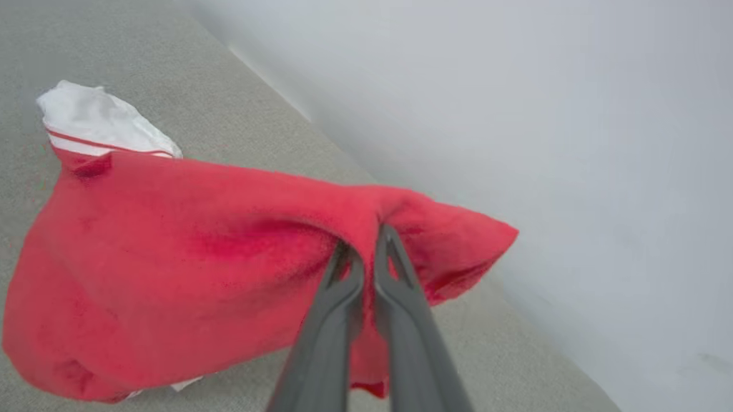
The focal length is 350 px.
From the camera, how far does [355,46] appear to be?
0.548 m

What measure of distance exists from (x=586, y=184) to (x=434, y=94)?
23.4 cm

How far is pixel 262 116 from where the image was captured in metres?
0.442

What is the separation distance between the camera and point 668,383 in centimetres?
49.7

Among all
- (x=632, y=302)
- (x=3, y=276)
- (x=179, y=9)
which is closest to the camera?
(x=3, y=276)

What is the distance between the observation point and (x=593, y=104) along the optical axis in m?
0.388

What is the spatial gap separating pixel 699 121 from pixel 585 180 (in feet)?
0.409

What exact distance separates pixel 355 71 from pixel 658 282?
1.730ft

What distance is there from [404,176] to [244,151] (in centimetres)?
30.5

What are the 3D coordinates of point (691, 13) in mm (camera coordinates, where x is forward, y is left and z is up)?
(303, -294, 175)

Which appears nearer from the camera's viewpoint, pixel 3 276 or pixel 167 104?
pixel 3 276

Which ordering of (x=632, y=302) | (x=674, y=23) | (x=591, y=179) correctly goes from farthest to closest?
(x=632, y=302) → (x=591, y=179) → (x=674, y=23)

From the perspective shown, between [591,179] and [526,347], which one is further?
[591,179]

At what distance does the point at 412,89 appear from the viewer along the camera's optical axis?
0.523 m

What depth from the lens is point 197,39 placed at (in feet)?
1.621

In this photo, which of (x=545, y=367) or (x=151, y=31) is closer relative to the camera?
(x=545, y=367)

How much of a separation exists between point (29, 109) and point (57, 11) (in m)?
0.187

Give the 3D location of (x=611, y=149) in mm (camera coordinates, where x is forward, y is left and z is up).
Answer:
(400, -284, 65)

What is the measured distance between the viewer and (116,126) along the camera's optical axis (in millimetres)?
325

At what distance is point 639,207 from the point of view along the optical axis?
410 mm

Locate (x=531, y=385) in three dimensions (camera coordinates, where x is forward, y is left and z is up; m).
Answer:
(0.356, -0.174, -0.189)

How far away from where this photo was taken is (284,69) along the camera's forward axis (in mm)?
675

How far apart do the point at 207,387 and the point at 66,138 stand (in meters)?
0.250
